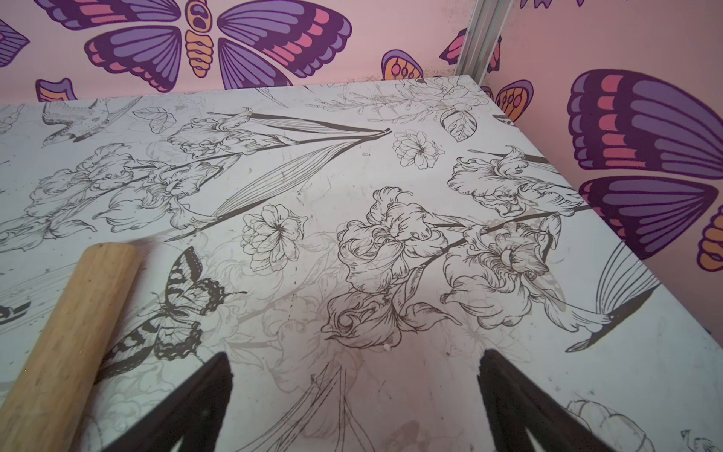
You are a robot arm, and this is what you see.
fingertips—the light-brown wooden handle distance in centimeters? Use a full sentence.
Distance from the claw tips to the light-brown wooden handle is estimated at 17.3 cm.
